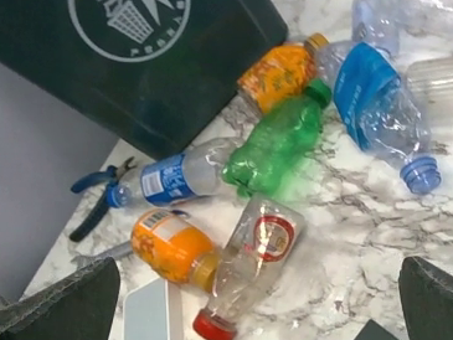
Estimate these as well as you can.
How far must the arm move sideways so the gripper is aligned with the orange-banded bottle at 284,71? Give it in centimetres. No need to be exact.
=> right 2
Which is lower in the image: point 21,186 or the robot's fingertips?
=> The robot's fingertips.
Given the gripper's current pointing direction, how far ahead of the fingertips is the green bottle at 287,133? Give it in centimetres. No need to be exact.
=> 30
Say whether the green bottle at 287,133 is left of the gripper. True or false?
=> False.
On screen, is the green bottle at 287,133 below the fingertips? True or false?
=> False.
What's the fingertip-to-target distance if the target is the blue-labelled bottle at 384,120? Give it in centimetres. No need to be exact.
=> 33
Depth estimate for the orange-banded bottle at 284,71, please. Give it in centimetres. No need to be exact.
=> 56
